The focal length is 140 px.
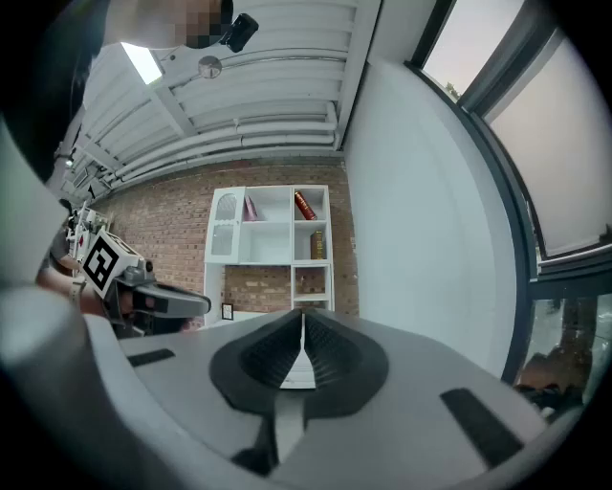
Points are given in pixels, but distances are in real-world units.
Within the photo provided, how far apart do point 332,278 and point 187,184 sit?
206.5 centimetres

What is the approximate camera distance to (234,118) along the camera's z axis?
1227 mm

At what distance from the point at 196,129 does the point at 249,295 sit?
2079mm

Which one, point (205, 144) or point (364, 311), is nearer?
point (364, 311)

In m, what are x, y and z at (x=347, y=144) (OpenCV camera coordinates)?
(0.485, -1.099, 1.455)

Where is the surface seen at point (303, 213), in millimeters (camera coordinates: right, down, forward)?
(-15, -218, 1170)

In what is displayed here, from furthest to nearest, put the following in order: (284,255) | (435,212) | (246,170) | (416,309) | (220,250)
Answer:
(246,170) → (284,255) → (220,250) → (416,309) → (435,212)

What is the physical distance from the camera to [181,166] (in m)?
1.53

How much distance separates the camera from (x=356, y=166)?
1.29 meters

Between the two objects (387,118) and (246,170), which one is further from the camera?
(246,170)

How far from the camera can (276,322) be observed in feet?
0.27

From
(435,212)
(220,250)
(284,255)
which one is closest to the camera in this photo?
(435,212)

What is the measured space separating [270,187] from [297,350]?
1.21 m

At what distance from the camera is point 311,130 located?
1.31 meters

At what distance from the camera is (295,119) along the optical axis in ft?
4.41

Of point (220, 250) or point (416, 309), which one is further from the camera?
point (220, 250)

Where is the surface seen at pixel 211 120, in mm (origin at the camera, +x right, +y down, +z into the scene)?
(-1106, -1423, 1230)

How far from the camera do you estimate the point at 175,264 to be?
4.303ft

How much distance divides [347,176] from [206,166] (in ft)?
5.96

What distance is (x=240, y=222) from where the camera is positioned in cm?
107.2

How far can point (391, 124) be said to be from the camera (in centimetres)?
66.0

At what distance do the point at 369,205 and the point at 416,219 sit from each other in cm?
51.7

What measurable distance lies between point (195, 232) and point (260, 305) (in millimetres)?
1083
